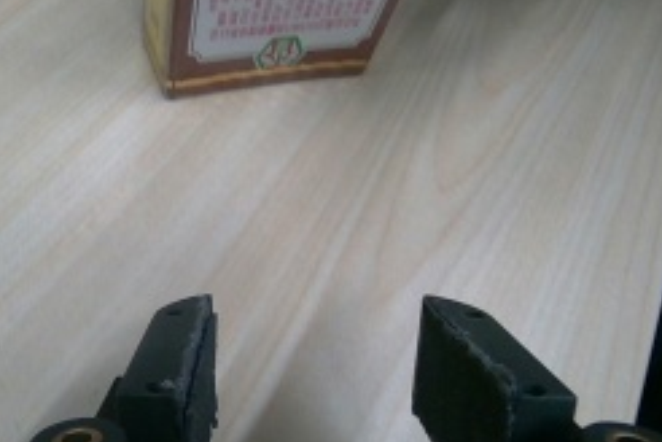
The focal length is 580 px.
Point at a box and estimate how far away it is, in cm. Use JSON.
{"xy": [232, 33], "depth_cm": 14.0}
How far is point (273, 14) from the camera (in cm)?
13.9
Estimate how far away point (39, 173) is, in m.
0.13
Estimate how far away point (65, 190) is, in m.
0.13
